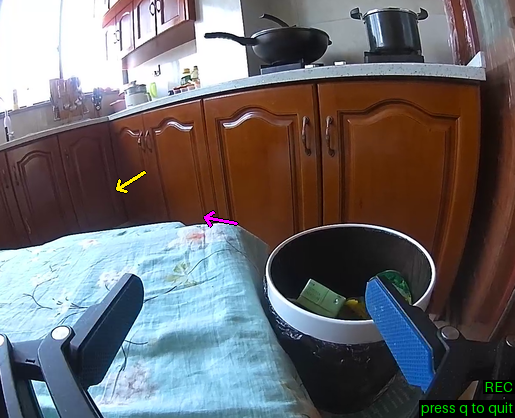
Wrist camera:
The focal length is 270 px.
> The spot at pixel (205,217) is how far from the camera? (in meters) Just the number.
1.151
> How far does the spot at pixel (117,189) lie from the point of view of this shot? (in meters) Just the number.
1.527
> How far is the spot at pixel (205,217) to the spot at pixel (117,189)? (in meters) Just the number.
0.773
